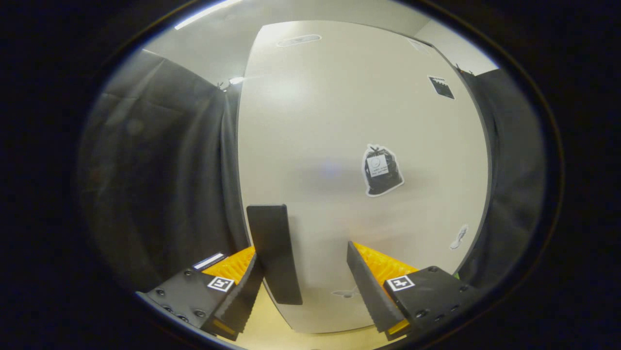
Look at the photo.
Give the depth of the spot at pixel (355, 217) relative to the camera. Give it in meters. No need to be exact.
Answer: about 0.15 m
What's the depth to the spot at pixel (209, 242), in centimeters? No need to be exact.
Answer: about 62 cm
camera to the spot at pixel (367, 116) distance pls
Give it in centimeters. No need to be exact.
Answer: about 15 cm
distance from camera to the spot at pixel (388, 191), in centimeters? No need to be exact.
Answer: about 15 cm
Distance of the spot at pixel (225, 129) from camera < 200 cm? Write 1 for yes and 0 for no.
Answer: 1
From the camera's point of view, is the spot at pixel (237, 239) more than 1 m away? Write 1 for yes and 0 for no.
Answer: 0
